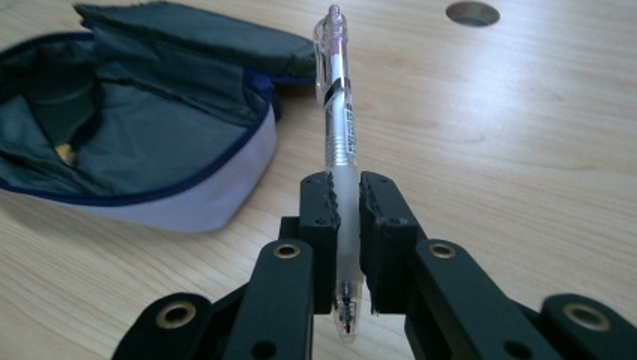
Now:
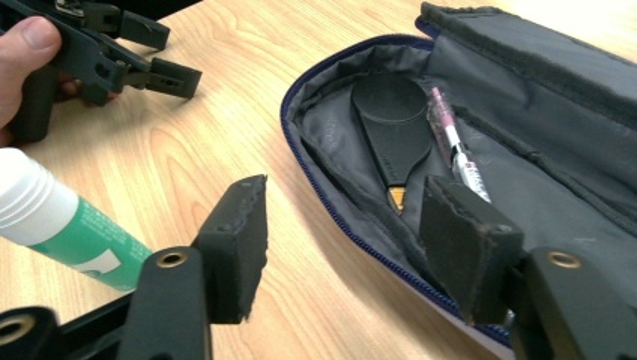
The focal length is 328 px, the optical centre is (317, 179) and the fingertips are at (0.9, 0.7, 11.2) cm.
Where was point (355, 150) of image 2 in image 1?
[36, 132]
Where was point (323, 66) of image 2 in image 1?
out of view
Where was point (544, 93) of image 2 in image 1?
[163, 50]
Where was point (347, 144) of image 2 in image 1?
[28, 130]
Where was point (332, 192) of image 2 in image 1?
[9, 169]
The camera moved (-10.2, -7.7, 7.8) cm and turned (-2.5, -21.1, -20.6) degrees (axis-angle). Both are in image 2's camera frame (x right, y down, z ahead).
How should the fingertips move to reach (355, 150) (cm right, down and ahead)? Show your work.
Match in image 1: (36, 132)
Lens distortion: small
Without the rotation = (36, 132) rotated by (2.5, 21.1, 20.6) degrees = (226, 67)
Disparity in x = 226 - 355 = -129 px
Pixels from centre = 226 - 317 = -91 px
Depth = (focal length × move right - pixels from centre × move ahead) / disparity = (328 × (-10.2) - (-91) × 7.8) / (-129) = (-3345.6 - (-709.8)) / (-129) = -2635.8 / (-129) = 20.4 cm
Right of the camera = (x - centre x) × depth / focal length = (355 - 317) × 20.4 / 328 = 2.4 cm
Down from the camera = (y - centre y) × depth / focal length = (150 - 179) × 20.4 / 328 = -1.8 cm
From the fingertips = (right, down, depth) - fingertips = (2.4, -1.8, 20.4) - (0.9, 0.7, 11.2) = (1.5, -2.5, 9.2) cm
If I closed now, would that point be between the fingertips? no
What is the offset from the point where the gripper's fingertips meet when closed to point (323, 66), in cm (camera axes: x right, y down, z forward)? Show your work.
Match in image 1: out of view, so can't triangulate
Depth ≈ 20.3 cm
Right of the camera = (x - centre x) × depth / focal length = (323 - 317) × 20.3 / 328 = 0.4 cm
Down from the camera = (y - centre y) × depth / focal length = (66 - 179) × 20.3 / 328 = -7.0 cm
From the fingertips = (right, down, depth) - fingertips = (0.4, -7.0, 20.3) - (0.9, 0.7, 11.2) = (-0.5, -7.7, 9.1) cm
If I closed now, would that point be between the fingertips? no
